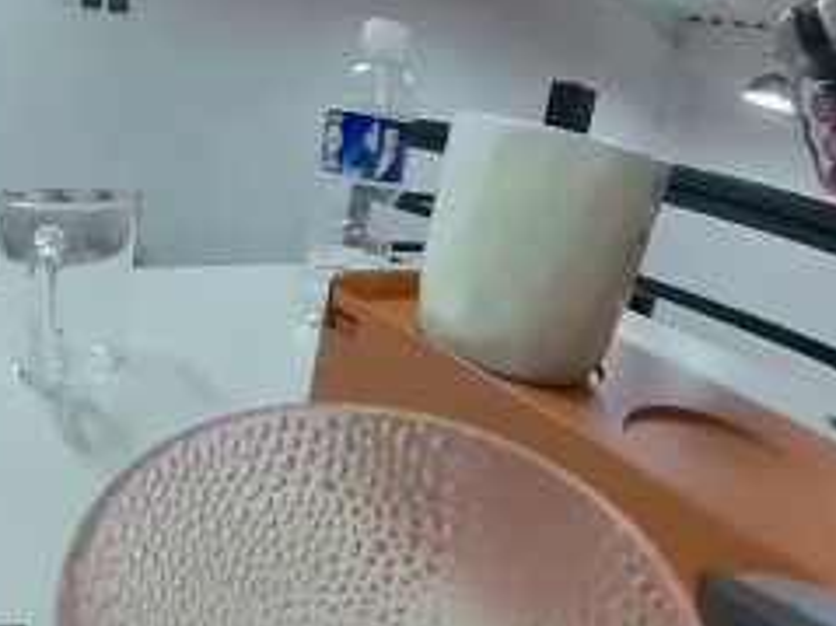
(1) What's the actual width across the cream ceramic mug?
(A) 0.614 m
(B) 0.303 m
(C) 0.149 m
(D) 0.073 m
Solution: D
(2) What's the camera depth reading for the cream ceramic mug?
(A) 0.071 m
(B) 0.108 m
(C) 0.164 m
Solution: C
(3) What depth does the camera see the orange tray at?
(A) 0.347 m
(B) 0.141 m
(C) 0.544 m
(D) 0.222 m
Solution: B
